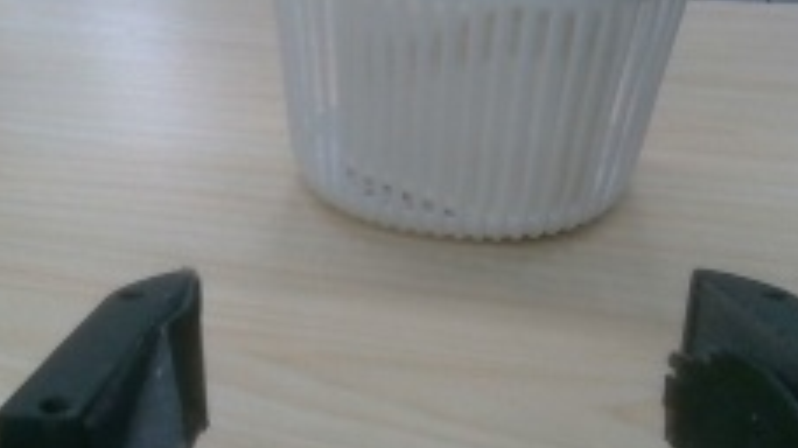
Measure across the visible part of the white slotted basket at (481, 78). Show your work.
Real span ≈ 11.6 cm
Edge pixels: (283, 58), (661, 62)
Span in the image = √((661 − 283)² + (62 − 58)²) = 378 px
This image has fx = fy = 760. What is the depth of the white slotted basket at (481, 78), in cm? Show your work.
Distance = focal length × real span / span in the image = 760 × 11.6 / 378 = 23.3 cm
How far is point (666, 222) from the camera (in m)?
0.27
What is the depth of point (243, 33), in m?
0.43
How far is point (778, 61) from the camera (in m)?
0.38
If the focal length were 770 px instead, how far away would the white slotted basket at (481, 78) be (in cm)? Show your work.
Distance = focal length × real span / span in the image = 770 × 11.6 / 378 = 23.6 cm
